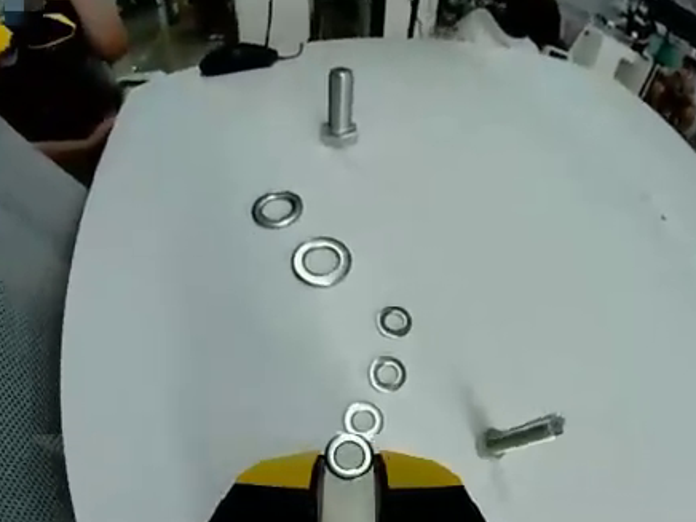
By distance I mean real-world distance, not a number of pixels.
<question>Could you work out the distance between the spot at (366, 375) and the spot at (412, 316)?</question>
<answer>4.5 cm</answer>
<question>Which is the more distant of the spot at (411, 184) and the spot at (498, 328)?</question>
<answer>the spot at (411, 184)</answer>
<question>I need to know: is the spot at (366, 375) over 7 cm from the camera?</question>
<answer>yep</answer>
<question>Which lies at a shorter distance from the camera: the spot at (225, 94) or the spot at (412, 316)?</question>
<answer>the spot at (412, 316)</answer>
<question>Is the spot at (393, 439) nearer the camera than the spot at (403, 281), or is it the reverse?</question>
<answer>the spot at (393, 439)</answer>
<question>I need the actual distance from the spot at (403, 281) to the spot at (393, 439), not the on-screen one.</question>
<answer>9.4 cm</answer>
